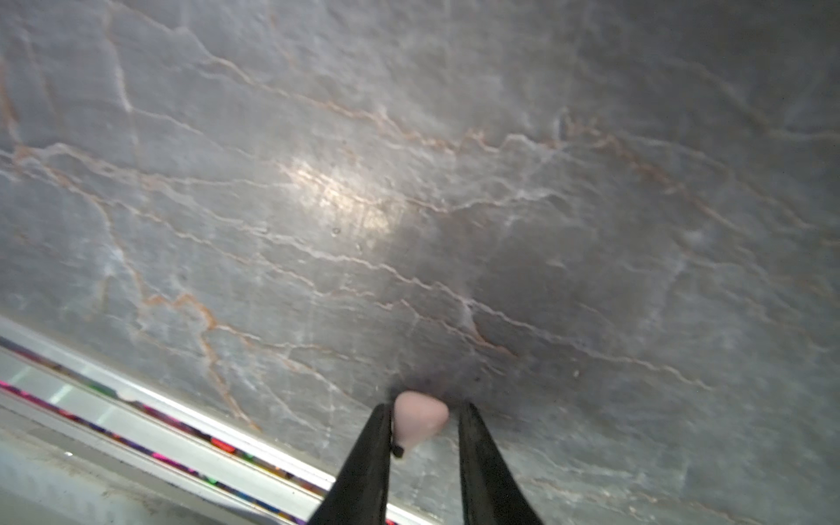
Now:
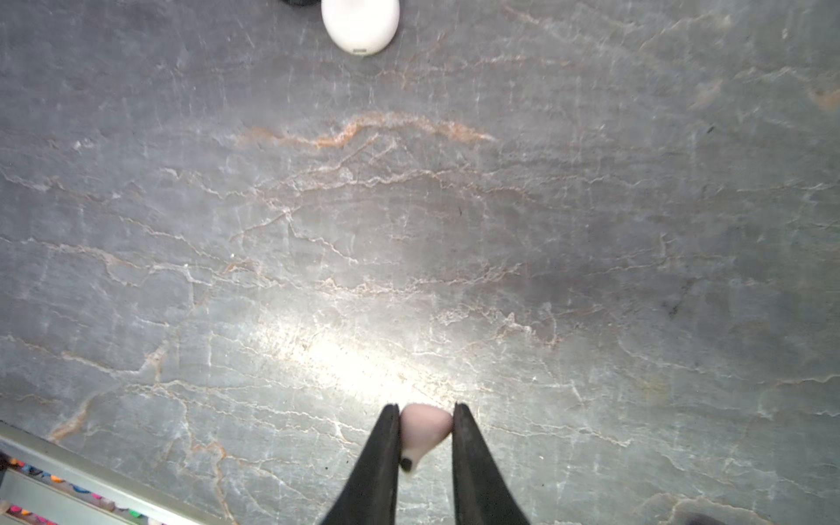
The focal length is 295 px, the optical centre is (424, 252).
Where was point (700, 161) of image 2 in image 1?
out of view
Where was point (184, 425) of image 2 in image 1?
[115, 254]
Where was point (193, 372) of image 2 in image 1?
[94, 127]
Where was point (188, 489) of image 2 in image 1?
[160, 366]
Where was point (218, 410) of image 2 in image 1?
[178, 231]
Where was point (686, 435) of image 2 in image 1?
out of view
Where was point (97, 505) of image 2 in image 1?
[27, 358]
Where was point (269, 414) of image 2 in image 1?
[298, 257]
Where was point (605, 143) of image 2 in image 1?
out of view
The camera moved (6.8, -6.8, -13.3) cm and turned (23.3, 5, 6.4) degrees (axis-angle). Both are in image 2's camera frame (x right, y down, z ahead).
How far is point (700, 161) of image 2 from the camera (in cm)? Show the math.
Match in image 1: out of view, so can't triangulate
Estimated depth ≈ 19.5 cm
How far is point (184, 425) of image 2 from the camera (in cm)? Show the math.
Match in image 1: (115, 254)
Lens distortion: small, but non-square pixels can throw off triangulation
Estimated depth ≈ 20.6 cm
